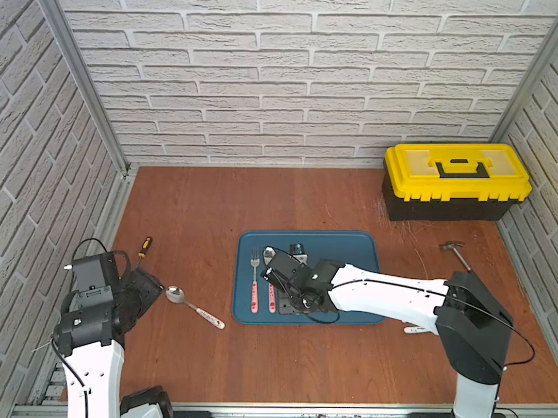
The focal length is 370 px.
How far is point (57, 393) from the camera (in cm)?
81.7
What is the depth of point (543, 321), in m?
0.960
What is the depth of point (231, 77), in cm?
101.6
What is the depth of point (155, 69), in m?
1.002
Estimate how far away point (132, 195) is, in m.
1.161
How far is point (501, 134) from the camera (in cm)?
112.3
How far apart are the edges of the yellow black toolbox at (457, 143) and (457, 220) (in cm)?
22.0
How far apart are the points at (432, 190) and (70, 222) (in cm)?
94.5
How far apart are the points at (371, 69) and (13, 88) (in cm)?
82.8
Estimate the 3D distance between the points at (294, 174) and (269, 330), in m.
0.519
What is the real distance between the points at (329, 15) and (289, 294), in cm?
65.4
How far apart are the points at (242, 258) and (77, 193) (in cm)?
47.9
